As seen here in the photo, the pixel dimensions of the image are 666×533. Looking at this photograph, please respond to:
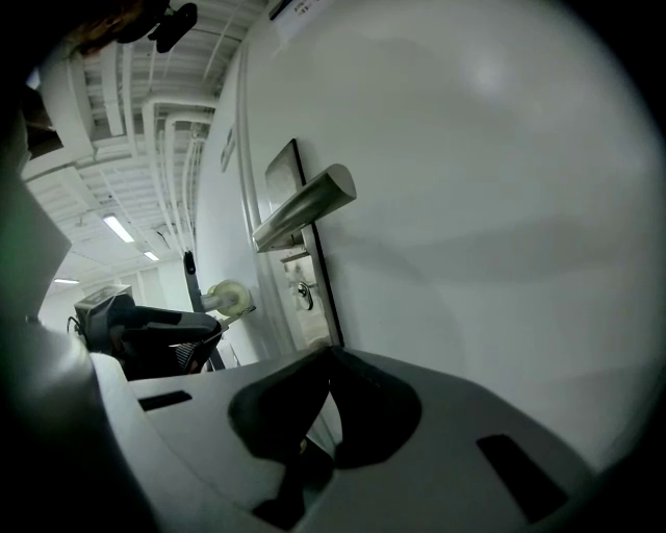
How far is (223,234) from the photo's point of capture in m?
0.631

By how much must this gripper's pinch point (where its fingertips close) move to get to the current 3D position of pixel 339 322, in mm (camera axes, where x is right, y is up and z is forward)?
(15, -14, 80)

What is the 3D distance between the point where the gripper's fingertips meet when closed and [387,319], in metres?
0.069

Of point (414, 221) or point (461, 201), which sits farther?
point (414, 221)

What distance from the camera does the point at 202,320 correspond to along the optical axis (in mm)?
138

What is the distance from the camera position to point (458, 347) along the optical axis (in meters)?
0.100

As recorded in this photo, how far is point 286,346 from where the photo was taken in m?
0.316

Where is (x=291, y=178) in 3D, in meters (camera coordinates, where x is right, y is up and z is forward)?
(-0.050, 0.108, 0.173)

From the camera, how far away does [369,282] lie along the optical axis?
0.483 feet

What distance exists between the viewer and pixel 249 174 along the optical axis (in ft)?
0.947

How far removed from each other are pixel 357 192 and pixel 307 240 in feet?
0.252

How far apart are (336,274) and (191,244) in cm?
457.4

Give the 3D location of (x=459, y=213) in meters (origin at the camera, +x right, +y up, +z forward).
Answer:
(0.086, 0.037, 0.087)

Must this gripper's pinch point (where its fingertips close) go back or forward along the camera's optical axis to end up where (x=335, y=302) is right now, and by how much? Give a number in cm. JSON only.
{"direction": "forward", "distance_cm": 7.7}

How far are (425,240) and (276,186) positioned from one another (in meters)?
0.196

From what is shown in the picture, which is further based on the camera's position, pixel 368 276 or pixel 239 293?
pixel 239 293

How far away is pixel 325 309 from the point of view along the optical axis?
0.185 m

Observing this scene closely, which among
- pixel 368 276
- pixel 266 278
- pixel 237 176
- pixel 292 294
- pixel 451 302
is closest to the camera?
pixel 451 302

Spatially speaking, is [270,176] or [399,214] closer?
[399,214]

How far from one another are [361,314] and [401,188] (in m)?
0.125

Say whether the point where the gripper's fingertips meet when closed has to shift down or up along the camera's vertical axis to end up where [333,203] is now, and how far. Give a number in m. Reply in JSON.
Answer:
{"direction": "up", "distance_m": 0.090}

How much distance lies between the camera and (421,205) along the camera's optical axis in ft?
0.337

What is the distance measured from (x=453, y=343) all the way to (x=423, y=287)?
0.054 meters

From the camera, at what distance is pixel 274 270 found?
0.852 ft

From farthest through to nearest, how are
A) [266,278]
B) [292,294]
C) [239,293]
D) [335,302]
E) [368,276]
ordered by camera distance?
[239,293] > [266,278] > [292,294] > [335,302] > [368,276]

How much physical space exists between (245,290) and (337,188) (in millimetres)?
513

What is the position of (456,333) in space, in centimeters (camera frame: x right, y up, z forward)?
(9.8, -5.2, 10.0)
